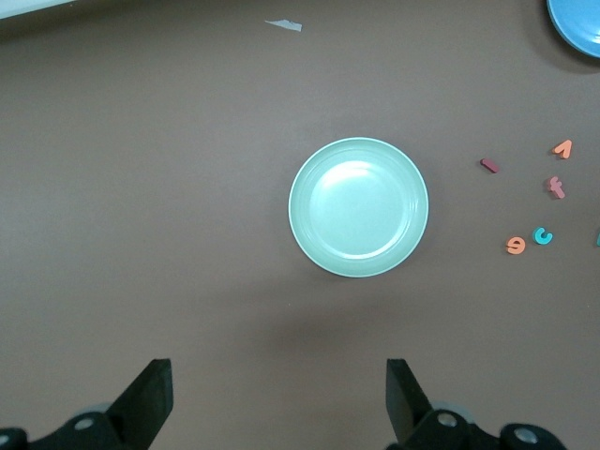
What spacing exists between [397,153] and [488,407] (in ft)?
1.356

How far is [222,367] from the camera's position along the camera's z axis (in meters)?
0.562

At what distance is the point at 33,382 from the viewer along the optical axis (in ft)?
1.880

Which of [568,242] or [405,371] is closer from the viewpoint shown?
[405,371]

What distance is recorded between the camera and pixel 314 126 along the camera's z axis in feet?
1.736

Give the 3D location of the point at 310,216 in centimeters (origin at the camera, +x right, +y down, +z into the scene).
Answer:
(1.1, -1.9, 53.1)

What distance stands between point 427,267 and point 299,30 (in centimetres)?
39.3

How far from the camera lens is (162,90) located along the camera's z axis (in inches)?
20.90

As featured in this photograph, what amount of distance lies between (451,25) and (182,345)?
617 millimetres

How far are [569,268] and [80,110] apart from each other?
2.512 ft

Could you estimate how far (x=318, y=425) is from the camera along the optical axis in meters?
0.564

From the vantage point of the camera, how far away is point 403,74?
0.519 m

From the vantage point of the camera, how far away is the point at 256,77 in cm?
52.6

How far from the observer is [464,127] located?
523mm

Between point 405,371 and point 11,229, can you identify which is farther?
point 11,229

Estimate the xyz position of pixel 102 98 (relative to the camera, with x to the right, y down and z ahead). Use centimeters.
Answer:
(-29.7, -19.3, 53.5)

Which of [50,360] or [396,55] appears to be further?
[50,360]

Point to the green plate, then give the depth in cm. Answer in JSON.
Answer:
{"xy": [358, 207], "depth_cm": 53.1}
